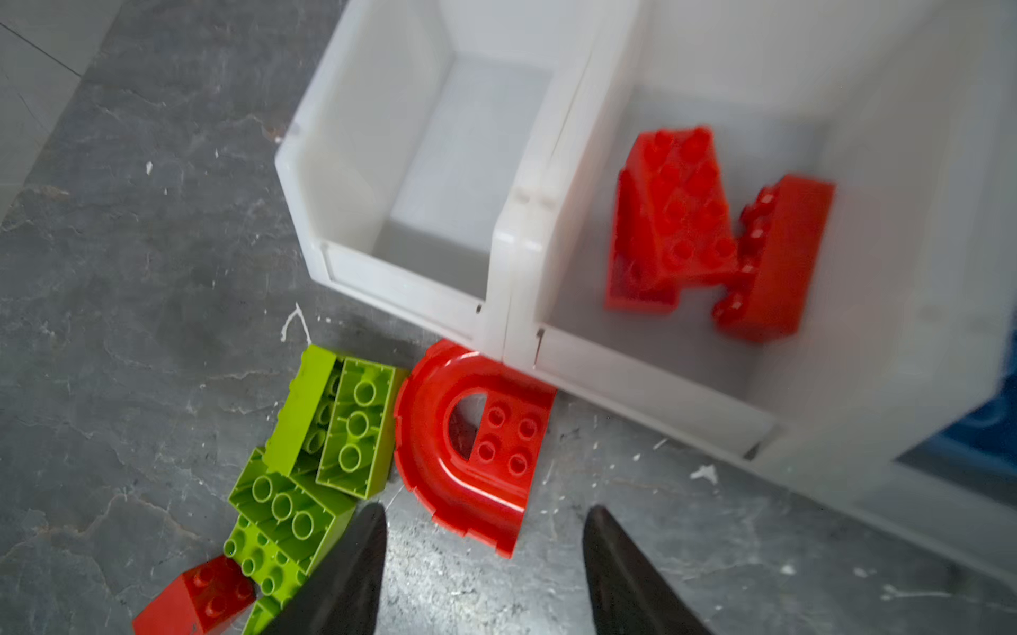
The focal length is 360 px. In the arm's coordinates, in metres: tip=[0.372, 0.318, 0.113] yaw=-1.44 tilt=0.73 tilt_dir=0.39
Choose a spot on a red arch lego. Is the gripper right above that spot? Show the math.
Red arch lego: at (474, 492)
Spot straight below the gripper: (522, 468)
Gap right in the image ≈ -0.026 m
Gap up in the image ≈ -0.013 m
Image right, in the arm's axes = (cos(yaw), sin(yaw)) = (cos(-1.44), sin(-1.44)) = (0.130, -0.991)
Image up, in the arm's axes = (-sin(yaw), cos(yaw)) = (0.991, 0.130)
Move = gap right · image right + gap up · image up = -0.026 · (0.130, -0.991) + (-0.013) · (0.991, 0.130) = (-0.016, 0.024) m
New position = tip + move = (0.372, 0.318) + (-0.016, 0.024) = (0.356, 0.342) m
Length of the move = √((-0.016)² + 0.024²) = 0.029 m
Lined up (within 0.02 m)? 0.029 ≥ 0.02, so no
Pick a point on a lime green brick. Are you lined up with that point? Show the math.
Lime green brick: at (294, 514)
Spot straight below the gripper: (522, 468)
Gap right in the image ≈ -0.125 m
Gap up in the image ≈ -0.025 m
Image right, in the arm's axes = (cos(yaw), sin(yaw)) = (cos(-1.44), sin(-1.44)) = (0.130, -0.991)
Image up, in the arm's axes = (-sin(yaw), cos(yaw)) = (0.991, 0.130)
Move = gap right · image right + gap up · image up = -0.125 · (0.130, -0.991) + (-0.025) · (0.991, 0.130) = (-0.041, 0.121) m
New position = tip + move = (0.372, 0.318) + (-0.041, 0.121) = (0.331, 0.439) m
Length of the move = √((-0.041)² + 0.121²) = 0.128 m
Lined up (within 0.02 m)? 0.128 ≥ 0.02, so no
